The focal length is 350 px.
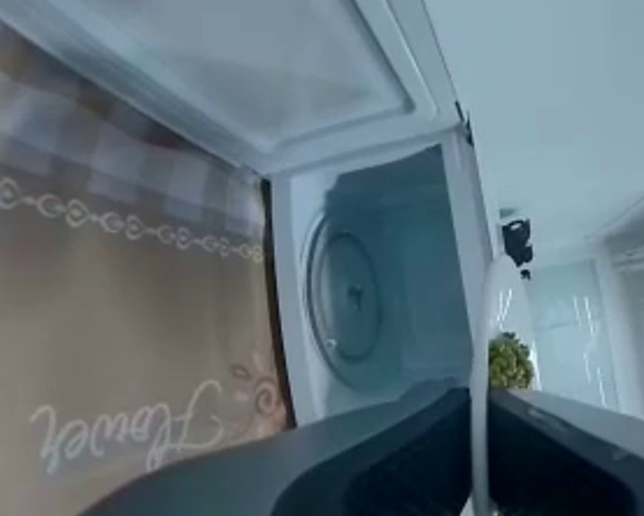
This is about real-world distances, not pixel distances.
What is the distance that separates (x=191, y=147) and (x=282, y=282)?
0.16 meters

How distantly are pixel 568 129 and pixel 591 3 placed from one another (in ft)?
2.02

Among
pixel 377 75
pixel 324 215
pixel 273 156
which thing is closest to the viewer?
pixel 377 75

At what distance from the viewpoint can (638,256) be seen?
3.31 meters

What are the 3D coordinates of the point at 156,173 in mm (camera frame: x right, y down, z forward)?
(-144, -68, 309)

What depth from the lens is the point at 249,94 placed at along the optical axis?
0.910 ft

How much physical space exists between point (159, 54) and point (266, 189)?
0.704 feet

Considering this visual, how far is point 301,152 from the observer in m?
0.36

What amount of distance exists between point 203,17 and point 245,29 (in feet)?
0.09

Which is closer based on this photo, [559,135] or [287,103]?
[287,103]

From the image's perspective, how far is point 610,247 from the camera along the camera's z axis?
423.4 centimetres

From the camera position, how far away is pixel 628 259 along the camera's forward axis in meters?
3.70

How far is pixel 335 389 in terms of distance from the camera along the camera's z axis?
0.40 m

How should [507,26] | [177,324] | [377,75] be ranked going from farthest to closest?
1. [507,26]
2. [177,324]
3. [377,75]

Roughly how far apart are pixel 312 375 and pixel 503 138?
103.4 cm

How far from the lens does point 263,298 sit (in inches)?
15.99

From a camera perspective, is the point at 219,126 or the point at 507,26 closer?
the point at 219,126

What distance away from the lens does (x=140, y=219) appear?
294mm

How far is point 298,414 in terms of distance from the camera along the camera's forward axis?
385 mm

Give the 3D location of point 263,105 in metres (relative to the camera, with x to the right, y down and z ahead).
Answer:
(-0.054, -0.124, 0.292)

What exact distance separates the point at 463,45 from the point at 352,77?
0.54m

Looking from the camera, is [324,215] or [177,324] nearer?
[177,324]

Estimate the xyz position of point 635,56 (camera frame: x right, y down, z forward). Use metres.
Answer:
(0.710, -0.498, 0.523)
